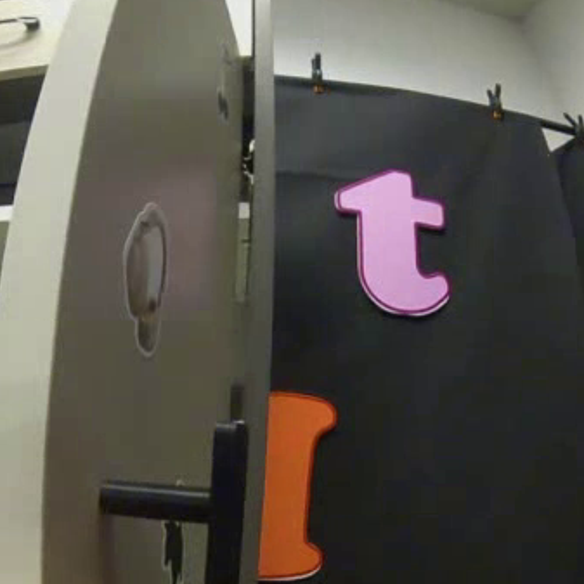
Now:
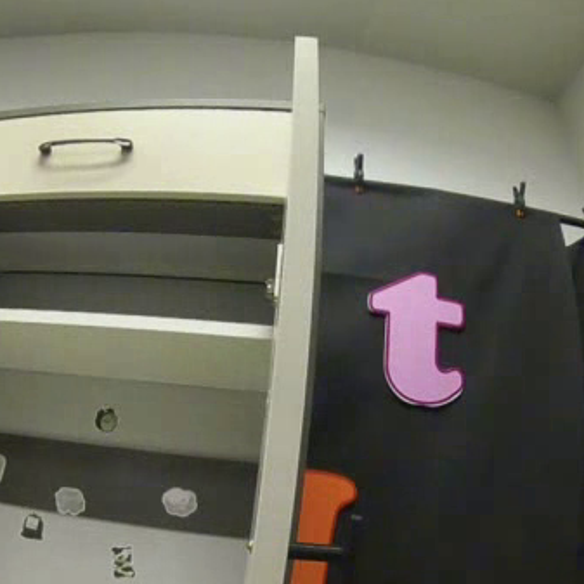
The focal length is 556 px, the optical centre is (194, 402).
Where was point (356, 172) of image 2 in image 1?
[313, 72]
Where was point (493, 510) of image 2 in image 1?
[490, 433]
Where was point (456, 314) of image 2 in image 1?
[436, 214]
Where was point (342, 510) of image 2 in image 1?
[320, 437]
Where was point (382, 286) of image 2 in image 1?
[350, 184]
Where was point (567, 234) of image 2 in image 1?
[550, 139]
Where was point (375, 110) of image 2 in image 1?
[333, 21]
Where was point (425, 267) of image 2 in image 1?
[397, 165]
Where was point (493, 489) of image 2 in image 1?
[489, 410]
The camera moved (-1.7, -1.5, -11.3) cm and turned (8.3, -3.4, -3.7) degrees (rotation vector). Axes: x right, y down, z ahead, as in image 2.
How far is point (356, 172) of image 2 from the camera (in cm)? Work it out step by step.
Match in image 1: (313, 72)
Lens distortion: too large to triangulate
Depth by eye ≈ 113.2 cm
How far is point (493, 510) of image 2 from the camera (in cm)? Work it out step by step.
Match in image 1: (490, 433)
Lens distortion: too large to triangulate
Depth by eye ≈ 85.1 cm
